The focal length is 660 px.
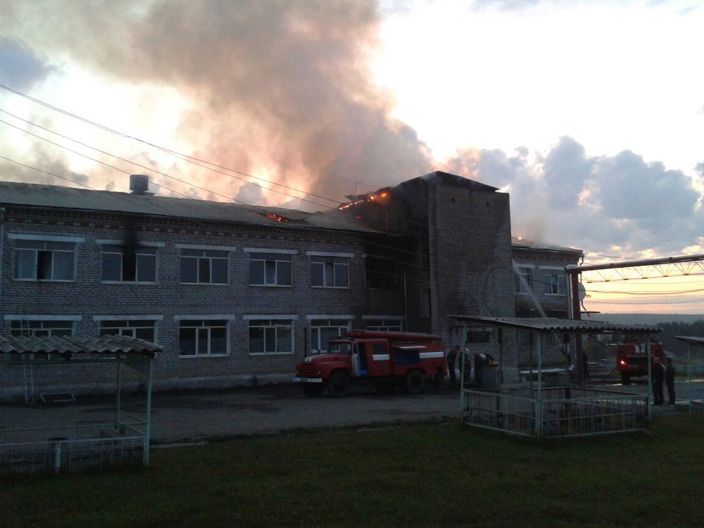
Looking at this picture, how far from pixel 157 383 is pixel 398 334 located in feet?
29.7

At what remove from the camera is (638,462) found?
456 inches

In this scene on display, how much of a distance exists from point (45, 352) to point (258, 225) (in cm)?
1769

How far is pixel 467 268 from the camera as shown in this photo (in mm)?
30403

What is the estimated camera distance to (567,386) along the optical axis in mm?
15800

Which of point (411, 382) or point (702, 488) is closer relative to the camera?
point (702, 488)

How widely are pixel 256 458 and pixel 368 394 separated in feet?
42.7

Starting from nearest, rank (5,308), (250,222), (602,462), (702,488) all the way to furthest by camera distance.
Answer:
(702,488) < (602,462) < (5,308) < (250,222)

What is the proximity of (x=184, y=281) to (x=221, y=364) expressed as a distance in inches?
140

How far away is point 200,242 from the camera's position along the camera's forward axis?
2624cm

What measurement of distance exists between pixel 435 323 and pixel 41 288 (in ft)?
51.7

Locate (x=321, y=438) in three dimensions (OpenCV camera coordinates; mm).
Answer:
(-638, 3601, 13692)

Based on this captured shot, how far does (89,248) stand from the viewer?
24030mm

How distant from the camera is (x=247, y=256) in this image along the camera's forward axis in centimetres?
2731

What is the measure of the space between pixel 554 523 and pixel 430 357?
17.5 meters

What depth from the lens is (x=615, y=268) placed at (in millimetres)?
36544

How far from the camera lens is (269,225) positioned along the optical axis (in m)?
27.5

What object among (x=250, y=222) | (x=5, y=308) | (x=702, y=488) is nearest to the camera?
(x=702, y=488)

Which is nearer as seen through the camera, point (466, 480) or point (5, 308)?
point (466, 480)

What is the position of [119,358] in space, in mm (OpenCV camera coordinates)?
(-3748, 1531, 10692)

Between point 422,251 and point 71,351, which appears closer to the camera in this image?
point 71,351

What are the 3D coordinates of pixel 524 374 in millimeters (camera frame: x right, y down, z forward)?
(8470, 5421, 32669)

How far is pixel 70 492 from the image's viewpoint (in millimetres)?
8863
